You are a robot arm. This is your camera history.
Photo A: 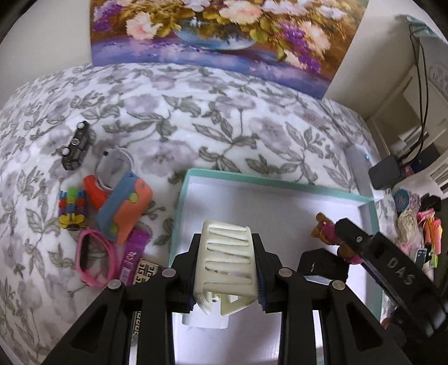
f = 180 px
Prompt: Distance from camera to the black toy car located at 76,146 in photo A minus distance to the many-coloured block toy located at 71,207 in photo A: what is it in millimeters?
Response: Estimated 36 millimetres.

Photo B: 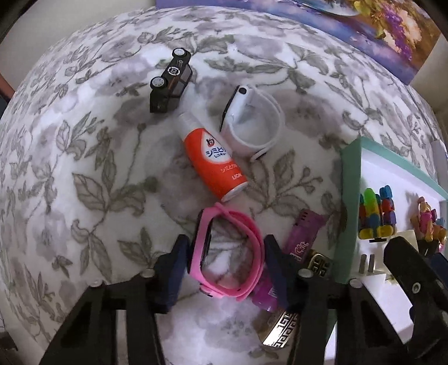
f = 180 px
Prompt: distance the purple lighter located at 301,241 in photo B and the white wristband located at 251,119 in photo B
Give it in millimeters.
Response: That's roughly 106 millimetres.

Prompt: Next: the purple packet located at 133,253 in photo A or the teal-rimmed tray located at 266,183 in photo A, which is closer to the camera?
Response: The closer one is the purple packet.

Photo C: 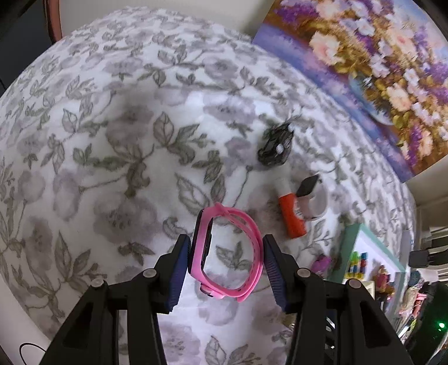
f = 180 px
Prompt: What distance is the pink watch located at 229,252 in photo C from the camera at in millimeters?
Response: Its depth is about 181 millimetres.

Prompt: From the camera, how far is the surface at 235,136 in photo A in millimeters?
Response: 254 millimetres or so.

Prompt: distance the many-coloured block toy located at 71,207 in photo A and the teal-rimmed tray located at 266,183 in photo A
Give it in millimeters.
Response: Around 219 millimetres.

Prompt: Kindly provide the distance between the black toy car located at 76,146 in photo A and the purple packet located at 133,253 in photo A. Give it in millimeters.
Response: My estimate is 160 millimetres.

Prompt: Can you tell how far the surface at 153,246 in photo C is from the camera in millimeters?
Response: 163 millimetres or so.

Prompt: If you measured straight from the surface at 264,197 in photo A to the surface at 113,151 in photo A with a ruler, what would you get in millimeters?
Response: ~190 millimetres

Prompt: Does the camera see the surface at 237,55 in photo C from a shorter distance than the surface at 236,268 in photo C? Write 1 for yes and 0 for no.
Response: 0

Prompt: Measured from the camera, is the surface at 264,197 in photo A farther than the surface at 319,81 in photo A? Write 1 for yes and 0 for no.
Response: 0

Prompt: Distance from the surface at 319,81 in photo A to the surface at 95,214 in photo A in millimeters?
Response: They're about 489 millimetres apart.

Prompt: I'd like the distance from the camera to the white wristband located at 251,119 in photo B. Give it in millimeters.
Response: Looks like 149 millimetres.

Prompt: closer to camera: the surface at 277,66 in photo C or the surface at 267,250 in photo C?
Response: The surface at 267,250 in photo C is closer to the camera.

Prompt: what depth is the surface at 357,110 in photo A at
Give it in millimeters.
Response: Depth: 428 millimetres.

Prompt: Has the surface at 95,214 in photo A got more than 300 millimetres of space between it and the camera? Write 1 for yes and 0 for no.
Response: 0

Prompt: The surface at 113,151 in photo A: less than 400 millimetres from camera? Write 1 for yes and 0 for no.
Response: 1

